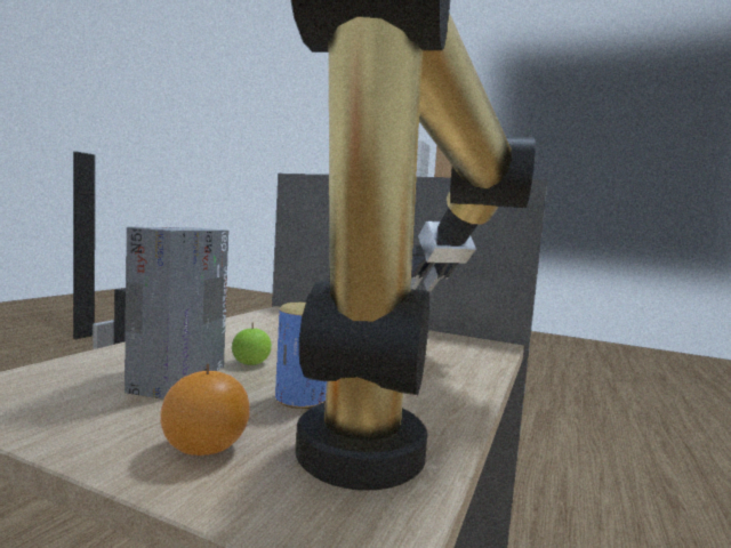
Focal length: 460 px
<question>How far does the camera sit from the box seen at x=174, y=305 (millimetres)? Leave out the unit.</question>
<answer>564</answer>
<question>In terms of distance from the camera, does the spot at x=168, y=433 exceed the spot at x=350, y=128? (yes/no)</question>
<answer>Yes</answer>
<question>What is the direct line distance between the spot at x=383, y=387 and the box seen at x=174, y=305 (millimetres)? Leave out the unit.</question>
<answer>294</answer>
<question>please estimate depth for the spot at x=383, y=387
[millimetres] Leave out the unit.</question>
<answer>420</answer>
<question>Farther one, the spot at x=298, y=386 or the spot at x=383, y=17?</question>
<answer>spot at x=298, y=386</answer>
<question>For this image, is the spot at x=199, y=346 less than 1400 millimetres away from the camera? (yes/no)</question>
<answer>Yes</answer>
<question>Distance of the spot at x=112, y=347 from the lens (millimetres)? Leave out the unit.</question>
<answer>761</answer>
